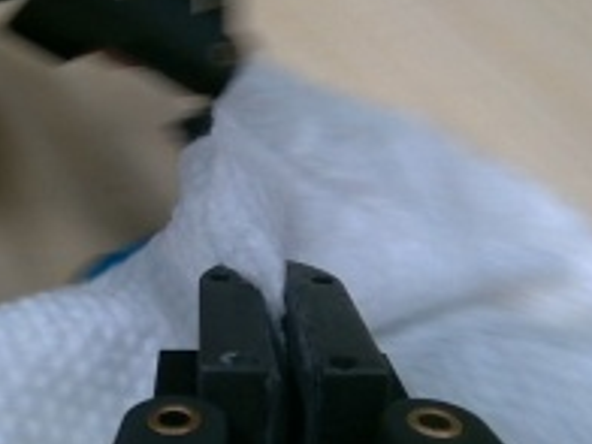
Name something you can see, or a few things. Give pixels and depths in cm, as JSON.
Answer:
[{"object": "wipe", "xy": [451, 297], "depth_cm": 14.0}]

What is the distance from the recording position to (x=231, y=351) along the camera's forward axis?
0.251ft

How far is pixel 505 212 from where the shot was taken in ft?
0.549

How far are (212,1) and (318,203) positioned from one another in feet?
0.156

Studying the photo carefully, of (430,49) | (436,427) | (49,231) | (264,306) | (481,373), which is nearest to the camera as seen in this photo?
(436,427)

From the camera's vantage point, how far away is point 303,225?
140 mm

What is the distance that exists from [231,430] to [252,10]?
169 mm

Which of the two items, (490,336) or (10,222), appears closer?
(490,336)

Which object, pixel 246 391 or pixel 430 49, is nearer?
pixel 246 391

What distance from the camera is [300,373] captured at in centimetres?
8.0

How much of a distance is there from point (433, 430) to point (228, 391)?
0.022 m

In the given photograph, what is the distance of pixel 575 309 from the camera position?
14.4 cm

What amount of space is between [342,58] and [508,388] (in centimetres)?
11.6

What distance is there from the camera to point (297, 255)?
135 millimetres

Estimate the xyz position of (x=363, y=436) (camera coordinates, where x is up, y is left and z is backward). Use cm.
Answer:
(-2.4, -0.7, -7.4)

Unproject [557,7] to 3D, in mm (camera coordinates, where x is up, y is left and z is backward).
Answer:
(67, -81, -225)

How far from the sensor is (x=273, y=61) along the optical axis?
20.2cm

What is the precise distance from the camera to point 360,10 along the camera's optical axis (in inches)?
8.59
